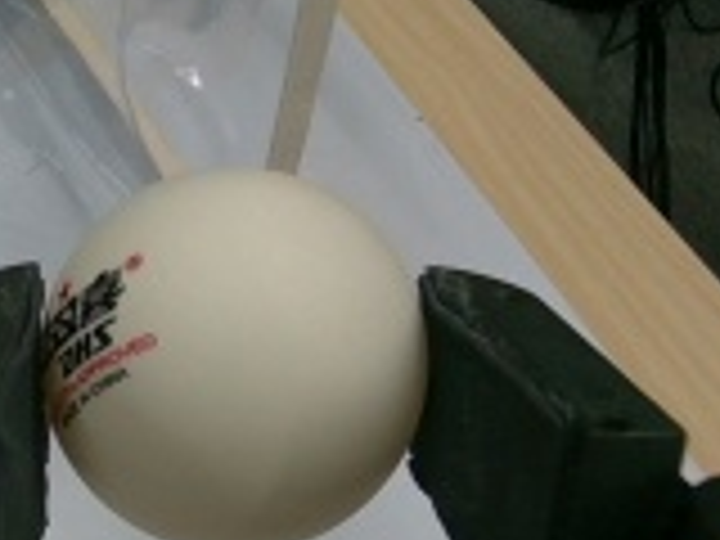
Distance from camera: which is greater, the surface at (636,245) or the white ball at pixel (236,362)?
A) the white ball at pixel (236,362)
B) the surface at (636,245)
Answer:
B)
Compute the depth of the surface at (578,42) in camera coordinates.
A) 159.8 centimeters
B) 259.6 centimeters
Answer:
A)
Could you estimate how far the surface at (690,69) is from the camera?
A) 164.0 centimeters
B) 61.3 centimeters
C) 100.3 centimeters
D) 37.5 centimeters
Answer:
A)
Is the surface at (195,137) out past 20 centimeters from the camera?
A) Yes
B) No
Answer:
A)
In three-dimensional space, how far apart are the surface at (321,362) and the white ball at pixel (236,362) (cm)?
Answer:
0.7 centimeters
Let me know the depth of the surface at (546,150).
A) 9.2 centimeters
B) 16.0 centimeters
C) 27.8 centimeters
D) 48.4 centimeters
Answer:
D)
